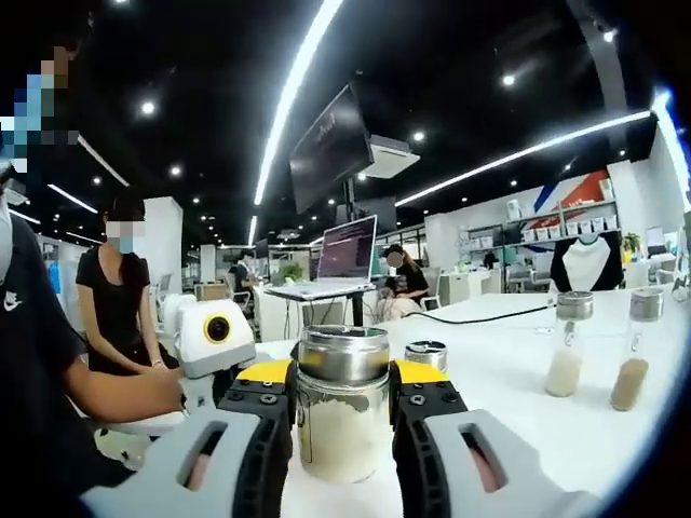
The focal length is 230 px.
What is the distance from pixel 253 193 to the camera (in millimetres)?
4671

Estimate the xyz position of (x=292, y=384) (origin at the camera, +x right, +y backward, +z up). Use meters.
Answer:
(-0.023, -0.090, -0.057)

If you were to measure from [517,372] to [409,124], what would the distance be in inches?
134.67

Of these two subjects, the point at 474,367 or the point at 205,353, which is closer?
the point at 205,353

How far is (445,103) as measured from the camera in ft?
7.402

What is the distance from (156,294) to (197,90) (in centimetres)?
286.7

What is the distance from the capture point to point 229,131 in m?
2.570

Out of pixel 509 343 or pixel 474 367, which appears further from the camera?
pixel 509 343

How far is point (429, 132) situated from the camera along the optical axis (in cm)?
296.2

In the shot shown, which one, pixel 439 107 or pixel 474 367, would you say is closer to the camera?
pixel 474 367

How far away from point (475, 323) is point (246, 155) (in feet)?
12.727

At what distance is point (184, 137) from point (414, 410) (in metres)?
3.799

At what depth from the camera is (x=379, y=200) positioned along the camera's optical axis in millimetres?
2087

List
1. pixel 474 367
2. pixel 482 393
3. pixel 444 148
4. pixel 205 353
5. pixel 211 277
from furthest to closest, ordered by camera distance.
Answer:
pixel 211 277
pixel 444 148
pixel 474 367
pixel 482 393
pixel 205 353

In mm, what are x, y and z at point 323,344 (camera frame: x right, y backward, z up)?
(-9, -91, -36)

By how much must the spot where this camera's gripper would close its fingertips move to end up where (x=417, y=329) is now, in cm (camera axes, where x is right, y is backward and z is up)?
(18.7, -44.6, -13.6)

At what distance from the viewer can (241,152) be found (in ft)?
10.366

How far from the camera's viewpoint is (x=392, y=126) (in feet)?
9.483

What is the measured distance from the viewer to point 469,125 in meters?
2.644

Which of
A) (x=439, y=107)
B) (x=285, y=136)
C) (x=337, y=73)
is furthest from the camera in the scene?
(x=285, y=136)

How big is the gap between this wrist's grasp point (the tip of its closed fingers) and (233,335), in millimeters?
118

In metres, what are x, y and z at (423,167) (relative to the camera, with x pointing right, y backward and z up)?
(1.581, -4.073, 1.805)

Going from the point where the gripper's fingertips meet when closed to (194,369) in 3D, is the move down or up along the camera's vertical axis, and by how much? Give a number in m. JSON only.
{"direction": "down", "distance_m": 0.035}

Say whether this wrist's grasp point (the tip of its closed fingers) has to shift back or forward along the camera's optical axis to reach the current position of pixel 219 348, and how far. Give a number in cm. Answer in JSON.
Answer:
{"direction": "forward", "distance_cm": 3.5}

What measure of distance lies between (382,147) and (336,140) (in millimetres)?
2341

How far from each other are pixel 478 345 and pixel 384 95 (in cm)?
288.0

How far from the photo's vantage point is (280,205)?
5.361 m
